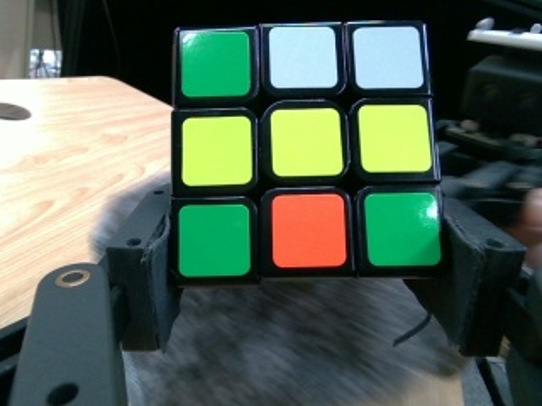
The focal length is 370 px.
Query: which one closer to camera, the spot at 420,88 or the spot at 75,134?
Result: The spot at 420,88
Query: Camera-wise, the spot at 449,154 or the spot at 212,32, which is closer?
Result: The spot at 212,32
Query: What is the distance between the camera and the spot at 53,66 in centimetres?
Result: 172.1 centimeters
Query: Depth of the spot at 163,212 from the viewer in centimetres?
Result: 8.6 centimeters
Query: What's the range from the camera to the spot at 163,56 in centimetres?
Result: 136.7 centimeters
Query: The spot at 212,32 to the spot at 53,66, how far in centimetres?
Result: 203.2 centimeters
